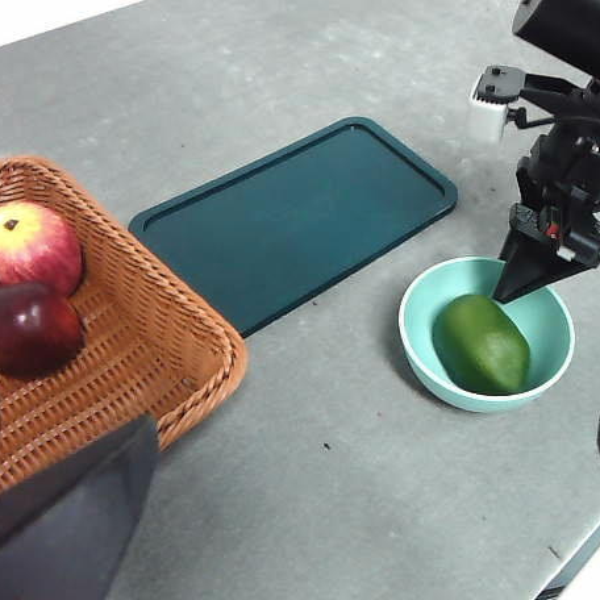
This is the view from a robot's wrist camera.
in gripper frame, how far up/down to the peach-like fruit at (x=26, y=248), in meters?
Down 0.049m.
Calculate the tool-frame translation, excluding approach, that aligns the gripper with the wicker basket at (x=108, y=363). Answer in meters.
Left 0.195m, then down 0.131m.
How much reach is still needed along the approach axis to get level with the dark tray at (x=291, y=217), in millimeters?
~412mm.
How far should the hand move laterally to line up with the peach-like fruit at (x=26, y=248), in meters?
Left 0.243m.
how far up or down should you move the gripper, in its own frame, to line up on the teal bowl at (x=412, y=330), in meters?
Down 0.112m.
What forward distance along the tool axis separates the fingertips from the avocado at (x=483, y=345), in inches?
~10.5in.
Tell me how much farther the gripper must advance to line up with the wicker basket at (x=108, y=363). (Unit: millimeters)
~275mm.
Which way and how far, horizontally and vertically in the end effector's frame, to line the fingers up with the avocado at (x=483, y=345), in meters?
Right 0.070m, then down 0.113m.
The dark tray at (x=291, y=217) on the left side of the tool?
Yes.
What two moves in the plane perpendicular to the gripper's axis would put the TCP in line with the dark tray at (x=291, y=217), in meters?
Left 0.081m, then down 0.059m.
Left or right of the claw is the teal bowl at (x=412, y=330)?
Right.
